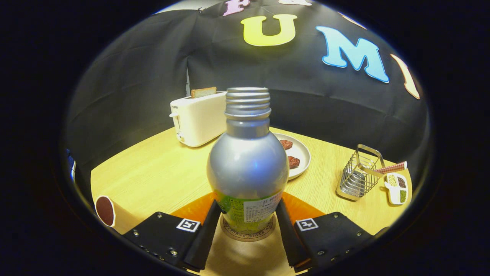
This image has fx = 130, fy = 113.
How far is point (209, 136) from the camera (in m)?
0.412
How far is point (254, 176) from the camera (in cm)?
7.0
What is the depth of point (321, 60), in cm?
31.9
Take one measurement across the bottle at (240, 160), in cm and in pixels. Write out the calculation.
True span ≈ 5.4 cm
Edges: (208, 160), (288, 160)
Span in the image = 288 - 208 = 80 px
